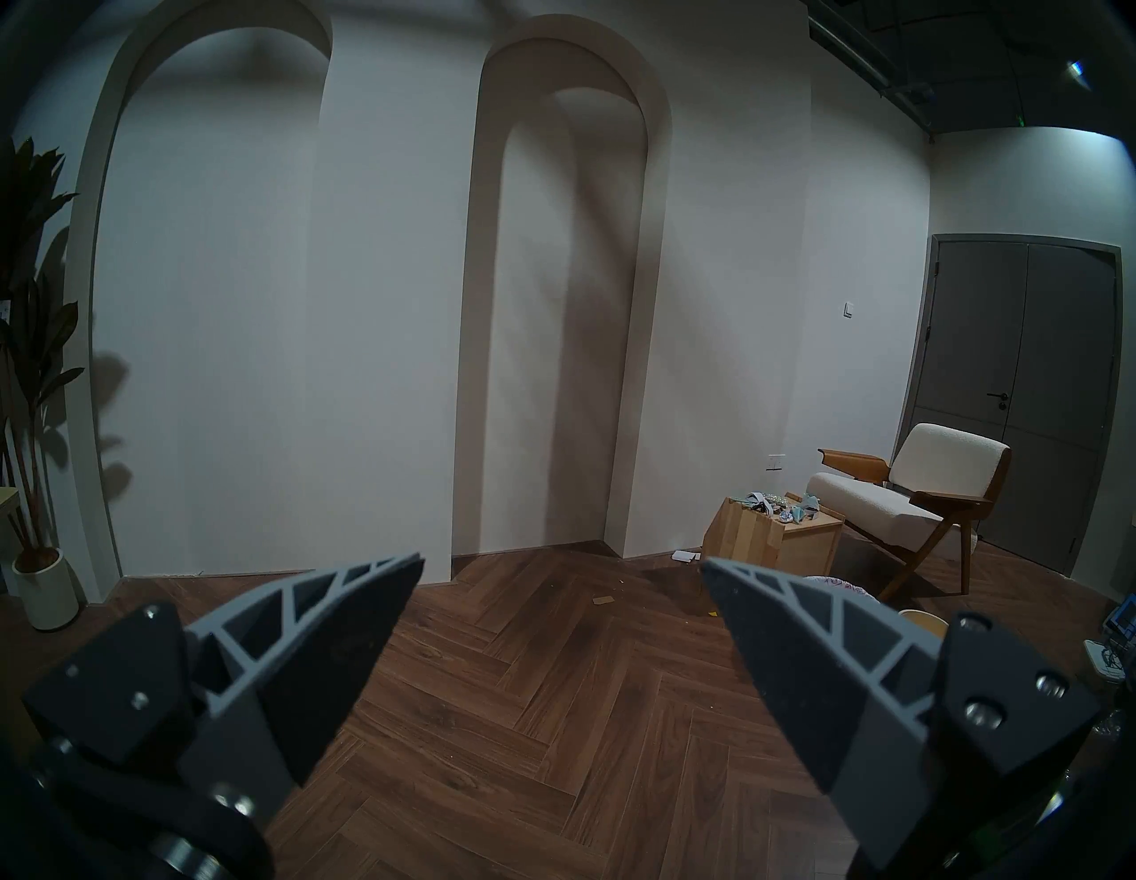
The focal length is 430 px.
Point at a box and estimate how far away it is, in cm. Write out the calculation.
Pixel: (747, 536)
Opposite edges: (711, 523), (837, 544)
Apparent size = sqrt((837 - 711)**2 + (544 - 523)**2) = 128 px
Physical size ~ 51.5 cm
Distance from the camera = focal length * physical size / apparent size = 430 * 51.5 / 128 = 173.0 cm
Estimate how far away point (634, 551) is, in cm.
202.6
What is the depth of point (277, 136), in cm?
124.1
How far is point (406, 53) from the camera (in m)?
1.187
